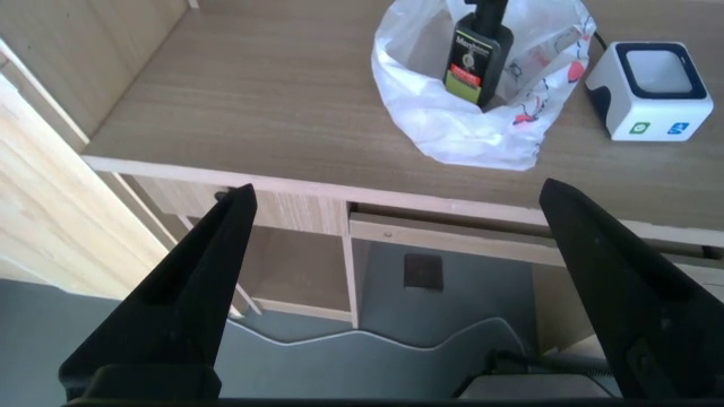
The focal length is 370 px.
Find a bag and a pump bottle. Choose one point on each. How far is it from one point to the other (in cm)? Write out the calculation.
Bag: at (454, 114), depth ~ 38.3 cm
Pump bottle: at (476, 57), depth ~ 43.1 cm
Offset across the image ~ 8.9 cm
Depth offset = 43.1 - 38.3 = 4.8 cm
Distance = sqrt(offset across the image**2 + depth offset**2) = sqrt(8.9**2 + 4.8**2) = 10.1 cm
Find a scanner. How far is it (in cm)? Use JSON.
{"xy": [651, 92], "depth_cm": 42.7}
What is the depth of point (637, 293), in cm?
8.3
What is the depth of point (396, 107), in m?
0.438
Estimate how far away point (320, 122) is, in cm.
47.2
